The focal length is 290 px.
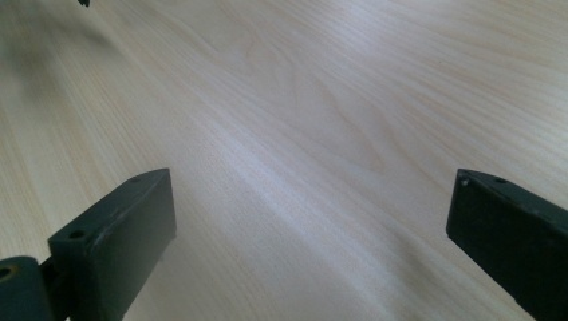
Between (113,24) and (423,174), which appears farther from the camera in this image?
(113,24)

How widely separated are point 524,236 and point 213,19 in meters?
0.212

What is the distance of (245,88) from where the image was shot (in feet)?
0.554

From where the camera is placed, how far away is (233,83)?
17.2 cm

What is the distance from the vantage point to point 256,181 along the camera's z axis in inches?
5.38

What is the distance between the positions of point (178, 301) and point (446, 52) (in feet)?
0.641

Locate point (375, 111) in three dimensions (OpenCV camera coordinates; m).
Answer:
(0.049, -0.026, 0.155)

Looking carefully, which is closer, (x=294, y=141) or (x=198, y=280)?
(x=198, y=280)

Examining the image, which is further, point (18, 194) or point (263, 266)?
point (18, 194)

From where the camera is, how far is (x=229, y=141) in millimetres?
150

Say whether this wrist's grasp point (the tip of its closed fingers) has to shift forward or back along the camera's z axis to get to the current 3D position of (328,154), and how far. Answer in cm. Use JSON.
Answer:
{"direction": "forward", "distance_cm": 3.0}

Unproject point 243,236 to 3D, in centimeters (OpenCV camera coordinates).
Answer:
(-1.7, 3.2, 12.3)

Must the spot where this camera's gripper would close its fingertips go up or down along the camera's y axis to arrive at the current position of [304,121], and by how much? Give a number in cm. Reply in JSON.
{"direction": "up", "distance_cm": 2.7}

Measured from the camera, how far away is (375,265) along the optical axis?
0.373 feet

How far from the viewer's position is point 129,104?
0.550 ft

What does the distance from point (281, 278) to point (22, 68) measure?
217 millimetres

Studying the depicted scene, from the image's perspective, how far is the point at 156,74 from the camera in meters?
0.180

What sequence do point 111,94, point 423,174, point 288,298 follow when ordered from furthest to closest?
1. point 111,94
2. point 423,174
3. point 288,298

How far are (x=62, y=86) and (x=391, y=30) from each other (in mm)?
213

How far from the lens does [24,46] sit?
204 mm

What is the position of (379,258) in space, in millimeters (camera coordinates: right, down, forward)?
(38, 39, 115)

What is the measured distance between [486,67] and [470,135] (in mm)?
54

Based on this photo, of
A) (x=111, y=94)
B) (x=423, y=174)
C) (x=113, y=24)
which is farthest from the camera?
(x=113, y=24)

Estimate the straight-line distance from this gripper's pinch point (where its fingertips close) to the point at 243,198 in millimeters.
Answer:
35

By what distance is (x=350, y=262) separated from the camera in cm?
11.5

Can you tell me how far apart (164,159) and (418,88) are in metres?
0.142

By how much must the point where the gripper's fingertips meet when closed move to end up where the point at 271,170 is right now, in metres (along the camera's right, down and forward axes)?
(-0.015, -0.002, 0.027)
